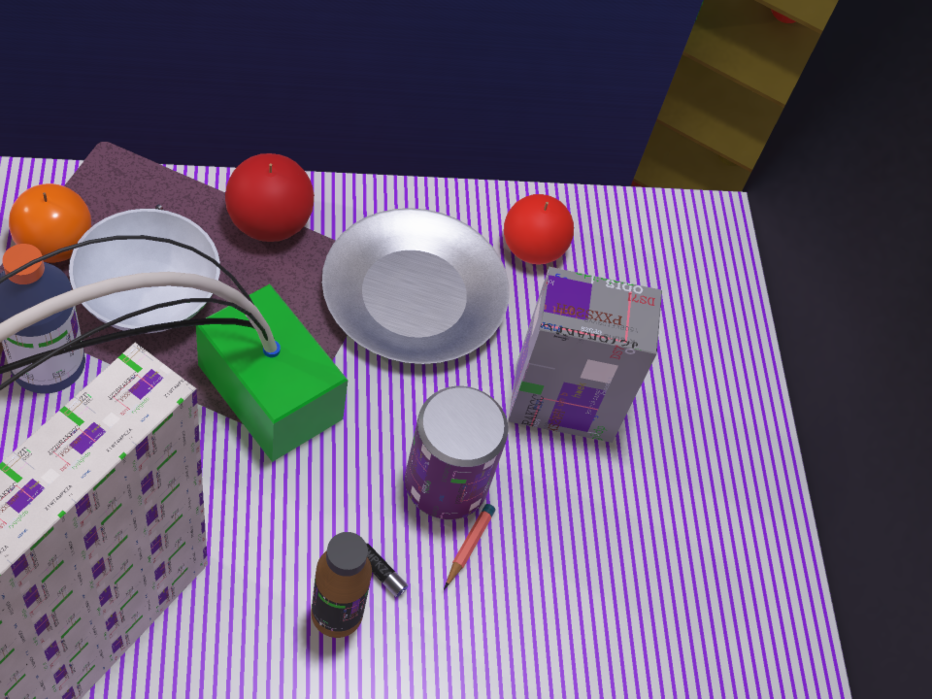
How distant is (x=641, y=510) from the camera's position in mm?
1167

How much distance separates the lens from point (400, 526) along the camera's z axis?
112.6 cm

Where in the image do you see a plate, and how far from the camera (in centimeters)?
[416,285], 125.4 centimeters

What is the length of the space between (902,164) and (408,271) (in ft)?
1.52

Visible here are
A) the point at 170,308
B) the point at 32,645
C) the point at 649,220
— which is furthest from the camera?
the point at 649,220

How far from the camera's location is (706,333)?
1278mm

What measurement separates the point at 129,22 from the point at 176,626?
2.648ft

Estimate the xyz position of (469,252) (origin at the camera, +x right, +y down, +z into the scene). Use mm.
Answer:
(3, -93, 1273)

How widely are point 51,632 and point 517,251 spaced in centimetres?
57.7

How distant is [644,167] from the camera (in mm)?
2385

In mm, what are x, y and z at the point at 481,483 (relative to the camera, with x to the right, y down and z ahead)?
(12, 111, 1087)

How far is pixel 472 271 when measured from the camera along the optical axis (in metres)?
1.27

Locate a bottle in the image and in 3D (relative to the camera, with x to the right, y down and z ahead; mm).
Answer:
(341, 585), at (-93, 176, 983)

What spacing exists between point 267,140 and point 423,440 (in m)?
0.81

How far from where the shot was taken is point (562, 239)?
1.25 metres

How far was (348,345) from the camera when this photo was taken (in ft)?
3.98

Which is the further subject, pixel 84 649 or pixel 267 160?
pixel 267 160

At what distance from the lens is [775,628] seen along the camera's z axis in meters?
1.13
